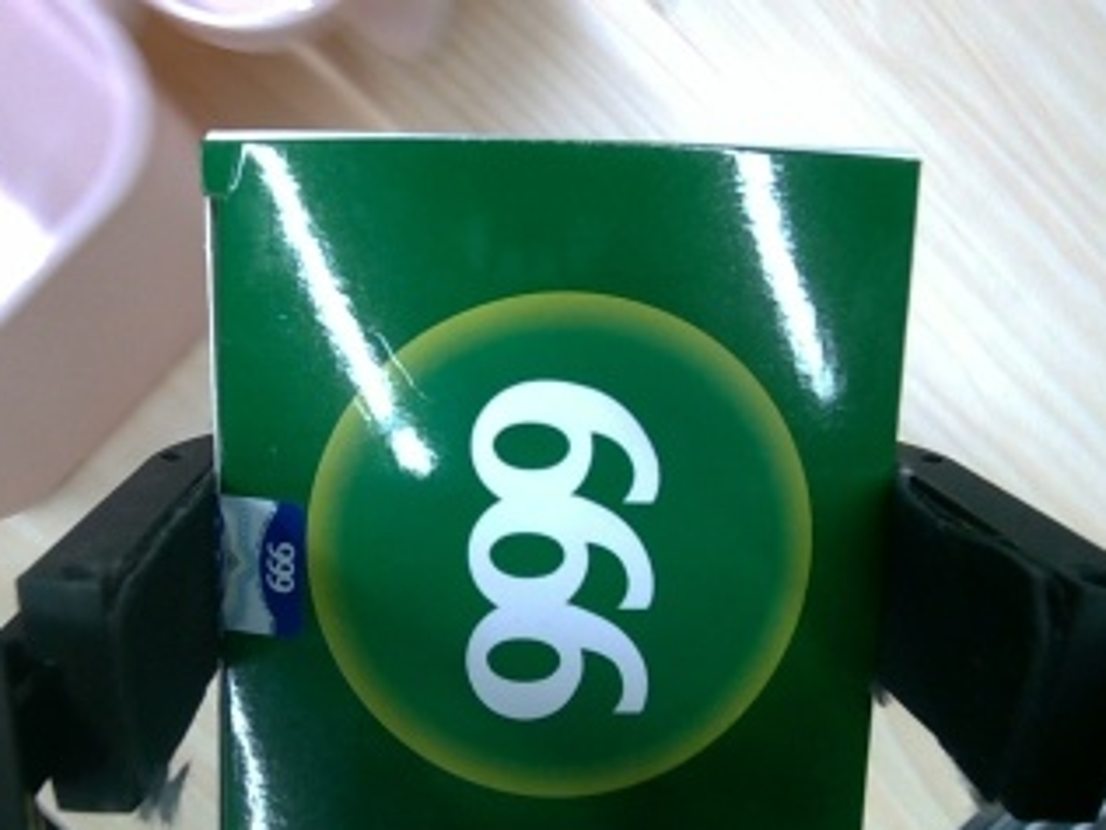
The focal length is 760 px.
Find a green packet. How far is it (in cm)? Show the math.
Pixel: (558, 337)
Edges: (223, 485), (885, 496)
Size in the image = √((885 − 223)² + (496 − 485)²) = 662 px
Actual size ≈ 6.6 cm
Depth = focal length × actual size / size in the image = 760 × 6.6 / 662 = 7.6 cm
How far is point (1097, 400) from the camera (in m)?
0.278
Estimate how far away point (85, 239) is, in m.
0.178
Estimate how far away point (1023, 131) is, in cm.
27.3
